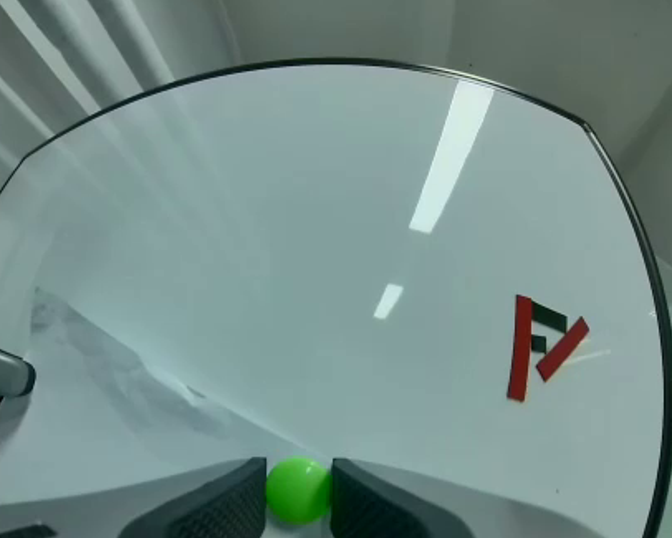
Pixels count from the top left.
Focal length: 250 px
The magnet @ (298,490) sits 3.1 inches from the camera.
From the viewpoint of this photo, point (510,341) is 4.6 inches away.
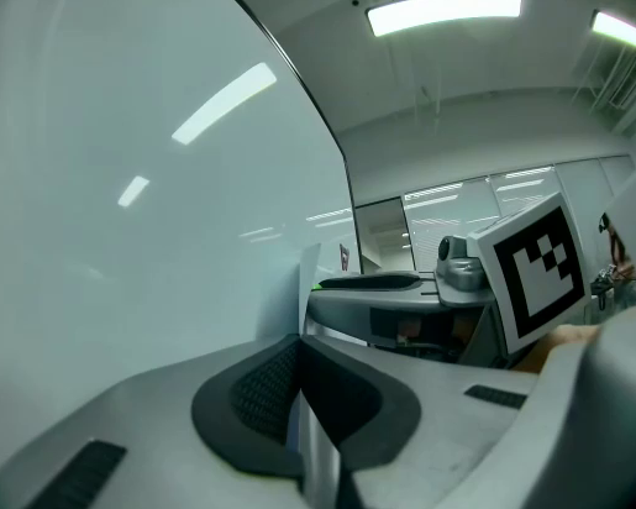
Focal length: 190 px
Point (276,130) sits 6.1 inches from the camera.
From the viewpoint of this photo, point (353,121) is 91.0 inches away.
